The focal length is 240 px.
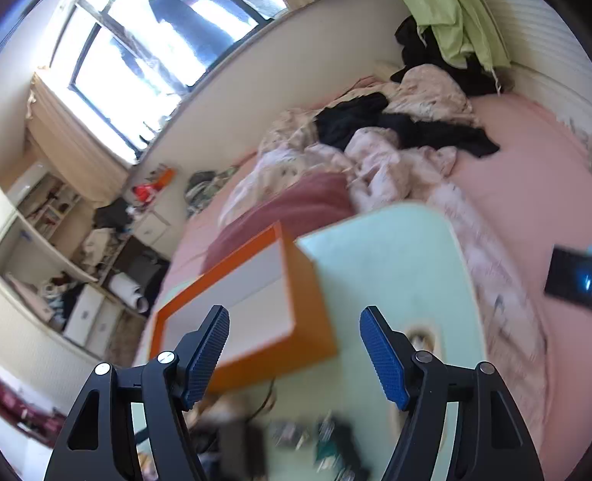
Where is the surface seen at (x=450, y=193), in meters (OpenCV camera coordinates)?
(0.265, -0.084, 0.339)

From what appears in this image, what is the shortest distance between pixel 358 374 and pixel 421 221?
16.7 centimetres

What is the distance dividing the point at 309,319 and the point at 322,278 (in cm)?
8.7

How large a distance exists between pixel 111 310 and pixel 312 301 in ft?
5.83

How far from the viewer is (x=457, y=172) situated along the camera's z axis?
0.39 meters

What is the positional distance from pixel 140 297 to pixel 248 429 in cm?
141.0

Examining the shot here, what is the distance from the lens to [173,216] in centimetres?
120.5

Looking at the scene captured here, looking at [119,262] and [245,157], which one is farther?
[119,262]

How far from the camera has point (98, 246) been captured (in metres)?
1.32

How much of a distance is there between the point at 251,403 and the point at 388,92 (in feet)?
2.99

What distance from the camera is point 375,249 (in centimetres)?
24.8

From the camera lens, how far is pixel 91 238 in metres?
1.30

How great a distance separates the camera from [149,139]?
1.17m

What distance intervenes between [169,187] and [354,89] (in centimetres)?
108.4

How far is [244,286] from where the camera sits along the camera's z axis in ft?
0.97

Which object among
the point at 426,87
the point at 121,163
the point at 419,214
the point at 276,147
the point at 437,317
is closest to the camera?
the point at 437,317

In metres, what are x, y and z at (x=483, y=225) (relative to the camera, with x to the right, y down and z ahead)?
(0.284, -0.026, 0.275)

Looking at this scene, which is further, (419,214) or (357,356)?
(419,214)

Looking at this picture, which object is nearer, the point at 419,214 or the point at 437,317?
the point at 437,317

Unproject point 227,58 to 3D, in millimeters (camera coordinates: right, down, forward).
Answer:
(-293, -805, 783)

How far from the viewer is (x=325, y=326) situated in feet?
0.68

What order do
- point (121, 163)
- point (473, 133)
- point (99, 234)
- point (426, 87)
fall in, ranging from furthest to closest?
point (99, 234), point (121, 163), point (426, 87), point (473, 133)

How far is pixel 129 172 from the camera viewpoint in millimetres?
1191
